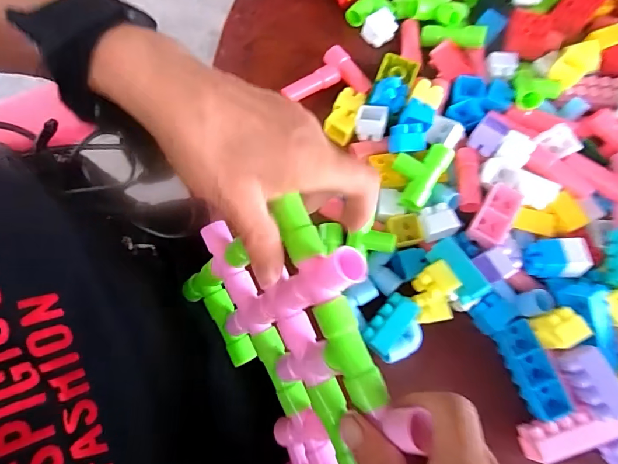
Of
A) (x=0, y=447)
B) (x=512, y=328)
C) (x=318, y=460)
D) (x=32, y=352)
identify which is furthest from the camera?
(x=512, y=328)

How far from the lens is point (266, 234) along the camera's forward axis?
0.21 meters

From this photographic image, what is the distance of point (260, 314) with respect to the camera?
273 millimetres

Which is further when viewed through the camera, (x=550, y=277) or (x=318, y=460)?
(x=550, y=277)

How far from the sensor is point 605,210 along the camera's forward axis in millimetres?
356

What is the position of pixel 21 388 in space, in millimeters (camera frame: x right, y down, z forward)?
(-120, 65, 166)

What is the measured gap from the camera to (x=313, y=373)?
9.39 inches

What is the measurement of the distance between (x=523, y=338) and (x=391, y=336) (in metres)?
0.11

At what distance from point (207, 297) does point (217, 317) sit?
1.7cm

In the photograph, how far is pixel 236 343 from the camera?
0.31m

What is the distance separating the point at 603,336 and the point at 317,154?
9.91 inches

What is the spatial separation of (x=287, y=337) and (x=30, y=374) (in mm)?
132

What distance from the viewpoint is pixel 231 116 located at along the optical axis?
0.19 m

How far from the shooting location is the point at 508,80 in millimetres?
394

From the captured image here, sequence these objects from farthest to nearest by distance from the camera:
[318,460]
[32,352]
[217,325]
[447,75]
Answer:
[447,75] > [217,325] > [318,460] > [32,352]

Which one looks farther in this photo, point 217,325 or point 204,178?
point 217,325

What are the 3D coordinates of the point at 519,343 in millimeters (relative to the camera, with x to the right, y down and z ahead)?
(165, 88, 337)

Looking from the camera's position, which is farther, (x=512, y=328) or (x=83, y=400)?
(x=512, y=328)

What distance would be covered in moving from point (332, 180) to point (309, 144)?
2.2 centimetres

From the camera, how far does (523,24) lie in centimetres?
38.6

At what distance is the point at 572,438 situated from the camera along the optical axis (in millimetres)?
304

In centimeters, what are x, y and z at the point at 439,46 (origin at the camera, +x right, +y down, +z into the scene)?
(12.1, -17.3, 39.5)

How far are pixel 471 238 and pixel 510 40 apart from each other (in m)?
0.19
